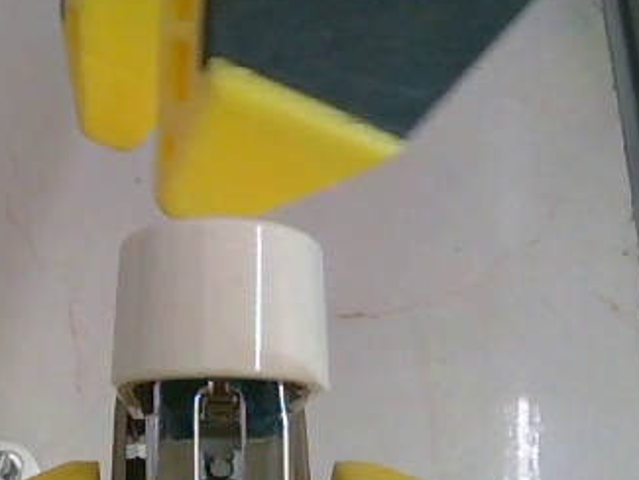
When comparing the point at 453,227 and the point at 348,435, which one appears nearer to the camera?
the point at 348,435

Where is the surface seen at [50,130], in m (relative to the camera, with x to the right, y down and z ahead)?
(-0.119, -0.048, 0.330)

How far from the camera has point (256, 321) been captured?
0.08 metres

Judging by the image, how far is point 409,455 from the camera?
0.28m

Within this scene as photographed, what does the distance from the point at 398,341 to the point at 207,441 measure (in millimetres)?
232

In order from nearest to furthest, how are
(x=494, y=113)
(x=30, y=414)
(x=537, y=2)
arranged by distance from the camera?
1. (x=30, y=414)
2. (x=494, y=113)
3. (x=537, y=2)

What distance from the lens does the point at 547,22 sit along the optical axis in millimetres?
412

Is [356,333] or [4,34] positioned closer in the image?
[356,333]

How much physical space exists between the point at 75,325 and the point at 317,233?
0.11 meters

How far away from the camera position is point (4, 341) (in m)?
0.28

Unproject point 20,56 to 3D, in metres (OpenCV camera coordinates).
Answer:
(-0.141, -0.087, 0.348)

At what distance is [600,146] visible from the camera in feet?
1.23

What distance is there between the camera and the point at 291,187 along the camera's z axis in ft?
0.42

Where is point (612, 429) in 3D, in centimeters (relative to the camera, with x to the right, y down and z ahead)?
(10.7, 7.0, 30.3)

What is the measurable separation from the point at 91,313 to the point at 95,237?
0.03 meters

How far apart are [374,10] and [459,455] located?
0.691 ft

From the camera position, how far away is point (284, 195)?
0.13 m

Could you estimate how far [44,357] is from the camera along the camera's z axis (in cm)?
27.9

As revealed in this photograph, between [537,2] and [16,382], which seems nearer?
[16,382]

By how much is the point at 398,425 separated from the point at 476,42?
19.3 cm

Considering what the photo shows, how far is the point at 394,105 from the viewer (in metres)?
0.12

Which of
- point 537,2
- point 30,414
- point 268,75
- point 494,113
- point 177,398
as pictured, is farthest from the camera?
point 537,2
